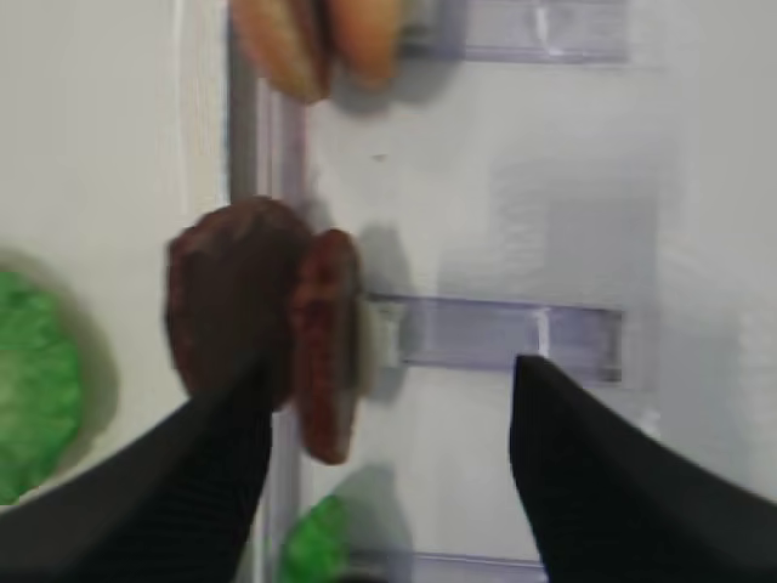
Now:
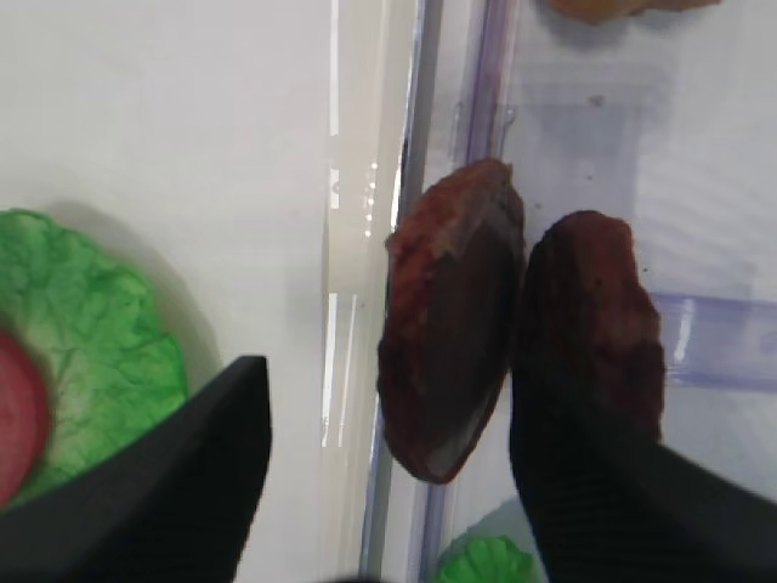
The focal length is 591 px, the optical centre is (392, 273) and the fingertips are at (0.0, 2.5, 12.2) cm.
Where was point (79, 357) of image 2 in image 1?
[4, 357]
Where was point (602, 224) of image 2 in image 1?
[330, 232]
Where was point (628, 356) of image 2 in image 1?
[308, 309]
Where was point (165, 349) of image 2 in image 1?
[65, 349]
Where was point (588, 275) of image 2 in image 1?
[305, 263]
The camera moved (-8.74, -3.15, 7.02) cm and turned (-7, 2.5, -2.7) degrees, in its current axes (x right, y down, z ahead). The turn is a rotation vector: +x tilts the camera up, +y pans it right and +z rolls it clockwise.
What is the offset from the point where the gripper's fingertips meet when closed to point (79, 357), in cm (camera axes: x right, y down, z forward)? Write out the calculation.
Same point in image 1: (4, 357)
Lens distortion: small
Without the rotation = (4, 357) rotated by (7, -2.5, 2.7) degrees = (-33, 266)
Parallax in x = -33 - 79 = -112 px
Pixels from centre = -33 - 392 = -425 px
Depth = (focal length * move right - pixels from centre * move ahead) / parallax = (591 * (-8.74) - (-425) * 7.02) / (-112) = (-5165.34 - (-2983.5)) / (-112) = -2181.84 / (-112) = 19.5 cm
Right of the camera ~ -10.1 cm
Down from the camera ~ 2.8 cm
Offset = (right, down, depth) - fingertips = (-10.1, 2.8, 19.5) - (0.0, 2.5, 12.2) = (-10.1, 0.3, 7.3) cm
Would the fingertips close on that exact spot? no
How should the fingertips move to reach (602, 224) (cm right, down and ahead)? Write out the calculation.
Same point in image 1: (330, 232)
Lens distortion: small
Without the rotation = (330, 232) rotated by (7, -2.5, 2.7) degrees = (306, 154)
Parallax in x = 306 - 602 = -296 px
Pixels from centre = 306 - 392 = -86 px
Depth = (focal length * move right - pixels from centre * move ahead) / parallax = (591 * (-8.74) - (-86) * 7.02) / (-296) = (-5165.34 - (-603.72)) / (-296) = -4561.62 / (-296) = 15.4 cm
Right of the camera = (x - centre x) * depth / focal length = (602 - 392) * 15.4 / 591 = 5.5 cm
Down from the camera = (y - centre y) * depth / focal length = (224 - 273) * 15.4 / 591 = -1.3 cm
Offset = (right, down, depth) - fingertips = (5.5, -1.3, 15.4) - (0.0, 2.5, 12.2) = (5.5, -3.8, 3.2) cm
Would the fingertips close on that exact spot? no
